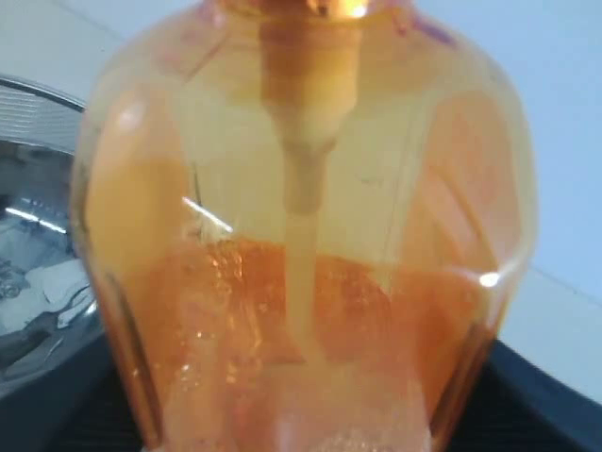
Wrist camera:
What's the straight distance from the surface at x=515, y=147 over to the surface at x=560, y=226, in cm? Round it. 9
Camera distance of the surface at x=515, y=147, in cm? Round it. 41
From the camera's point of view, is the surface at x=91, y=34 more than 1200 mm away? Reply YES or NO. NO.
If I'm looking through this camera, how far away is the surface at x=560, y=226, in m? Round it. 0.44
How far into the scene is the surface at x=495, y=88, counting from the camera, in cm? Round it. 39
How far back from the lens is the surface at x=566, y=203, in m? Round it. 0.42
